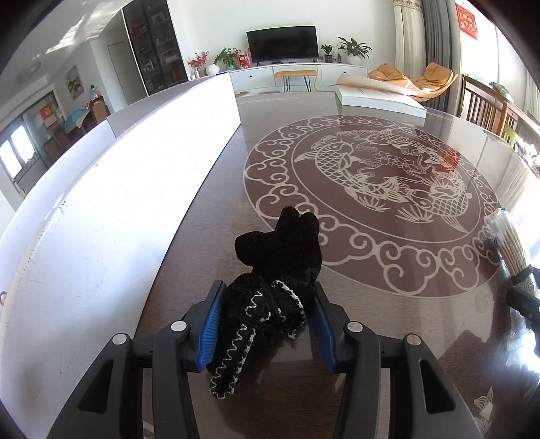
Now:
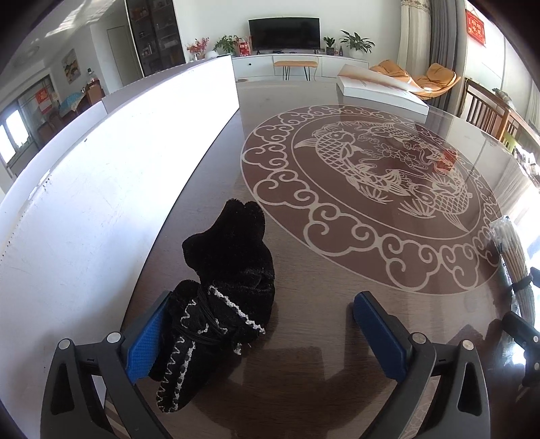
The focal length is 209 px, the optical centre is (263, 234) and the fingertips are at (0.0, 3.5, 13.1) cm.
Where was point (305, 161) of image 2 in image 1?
[305, 174]
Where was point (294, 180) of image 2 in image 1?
[295, 194]
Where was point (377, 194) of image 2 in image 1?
[374, 203]
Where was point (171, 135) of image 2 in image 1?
[178, 156]
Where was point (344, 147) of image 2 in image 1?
[342, 158]
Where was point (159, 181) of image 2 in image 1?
[168, 200]
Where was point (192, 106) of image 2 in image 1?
[196, 127]
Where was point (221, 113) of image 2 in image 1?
[223, 130]
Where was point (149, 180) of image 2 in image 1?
[158, 199]
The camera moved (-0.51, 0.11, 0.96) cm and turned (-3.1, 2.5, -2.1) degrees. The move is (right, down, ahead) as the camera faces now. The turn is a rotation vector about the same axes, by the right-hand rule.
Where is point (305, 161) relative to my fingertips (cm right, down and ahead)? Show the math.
In image 1: (305, 174)
Lens distortion: small
Corrected for the turn = (305, 174) rotated by (3.1, -2.5, 2.1) degrees = (299, 164)
Parallax in x = 299 - 305 = -6 px, too small to triangulate
Depth ~ 19.3 cm
Right of the camera ~ 4.1 cm
Down from the camera ~ -7.2 cm
Offset = (right, down, depth) - fingertips = (4.1, -7.2, 19.3) - (0.0, 3.5, 13.1) = (4.1, -10.7, 6.2) cm
Between the fingers? no
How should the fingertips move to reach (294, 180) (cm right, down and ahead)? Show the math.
In image 1: (295, 194)
Lens distortion: small
Corrected for the turn = (295, 194) rotated by (3.1, -2.5, 2.1) degrees = (288, 183)
Parallax in x = 288 - 294 = -6 px, too small to triangulate
Depth ~ 17.6 cm
Right of the camera ~ 2.7 cm
Down from the camera ~ -4.7 cm
Offset = (right, down, depth) - fingertips = (2.7, -4.7, 17.6) - (0.0, 3.5, 13.1) = (2.7, -8.2, 4.5) cm
Between the fingers? no
